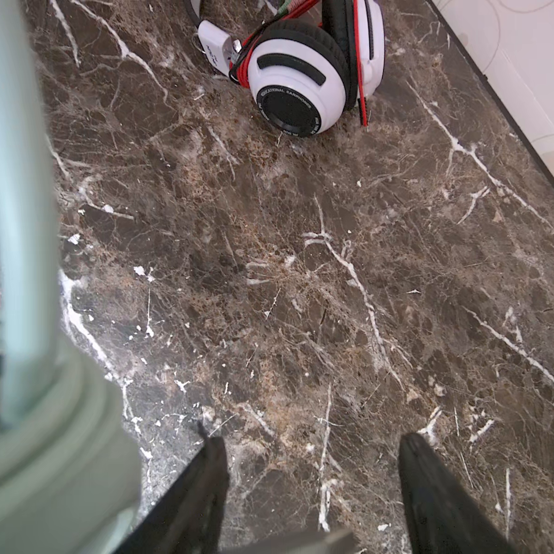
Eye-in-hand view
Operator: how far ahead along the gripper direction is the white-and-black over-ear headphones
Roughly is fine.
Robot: That'd be 0.25 m.
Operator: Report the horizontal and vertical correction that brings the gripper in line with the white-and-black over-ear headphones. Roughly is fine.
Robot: Go 0.00 m left and 0.11 m up.
